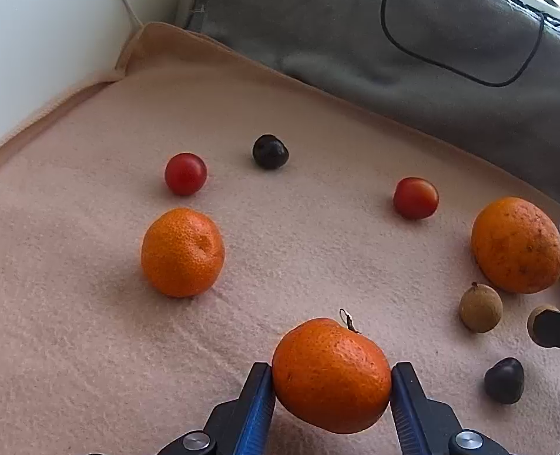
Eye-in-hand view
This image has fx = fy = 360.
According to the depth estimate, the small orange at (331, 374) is 3.7 in from the camera.
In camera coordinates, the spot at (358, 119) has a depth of 13.7 in.
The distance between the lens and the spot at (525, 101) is 11.4 in.
